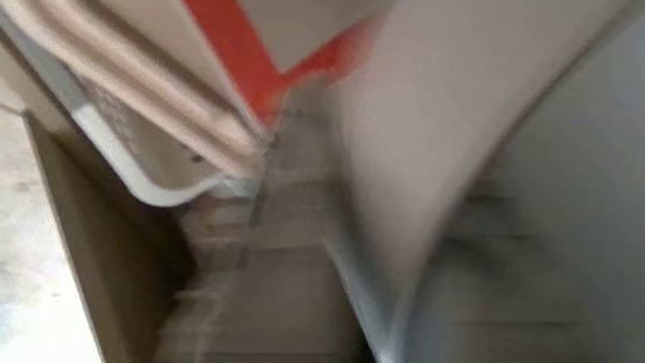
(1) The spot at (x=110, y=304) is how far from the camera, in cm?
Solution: 38.9 cm.
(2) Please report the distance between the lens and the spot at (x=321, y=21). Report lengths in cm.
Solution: 14.4 cm.
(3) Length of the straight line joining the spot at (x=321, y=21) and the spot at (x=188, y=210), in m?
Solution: 0.432 m.
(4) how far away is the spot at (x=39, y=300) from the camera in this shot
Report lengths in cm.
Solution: 75.5 cm.
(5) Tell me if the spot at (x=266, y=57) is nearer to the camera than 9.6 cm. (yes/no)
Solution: No.
